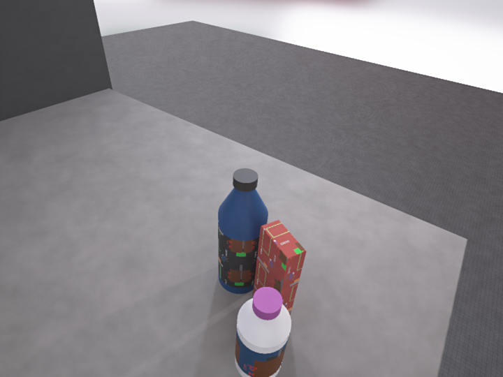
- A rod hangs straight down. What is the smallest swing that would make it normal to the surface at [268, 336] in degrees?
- 57 deg.
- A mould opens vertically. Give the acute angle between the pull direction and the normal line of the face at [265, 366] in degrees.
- 90 deg.
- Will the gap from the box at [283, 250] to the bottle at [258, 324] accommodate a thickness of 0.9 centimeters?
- Yes.
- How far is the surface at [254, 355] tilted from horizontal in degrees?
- 90 deg.
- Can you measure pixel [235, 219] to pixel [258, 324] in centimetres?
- 12.3 centimeters.
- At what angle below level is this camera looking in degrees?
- 38 deg.
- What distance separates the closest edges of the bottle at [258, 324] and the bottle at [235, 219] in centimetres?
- 6.4 centimeters.
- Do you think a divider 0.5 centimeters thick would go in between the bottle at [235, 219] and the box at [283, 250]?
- Yes.
